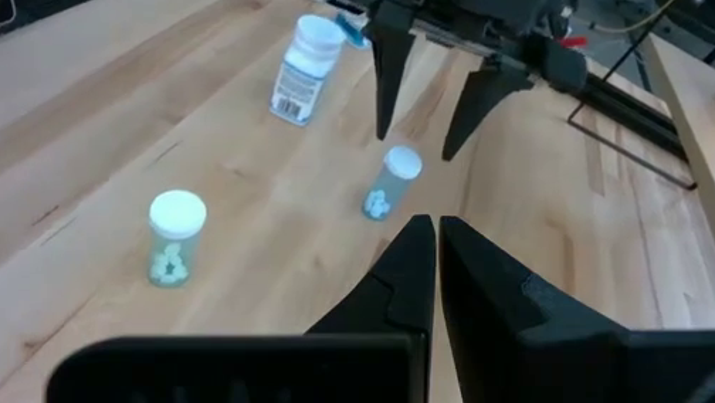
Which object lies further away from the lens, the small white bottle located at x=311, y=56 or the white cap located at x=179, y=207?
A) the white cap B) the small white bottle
B) the small white bottle
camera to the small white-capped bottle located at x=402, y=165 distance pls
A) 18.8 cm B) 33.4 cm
B) 33.4 cm
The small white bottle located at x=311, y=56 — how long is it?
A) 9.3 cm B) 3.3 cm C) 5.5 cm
A) 9.3 cm
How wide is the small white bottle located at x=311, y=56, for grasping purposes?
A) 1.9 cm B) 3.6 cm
B) 3.6 cm
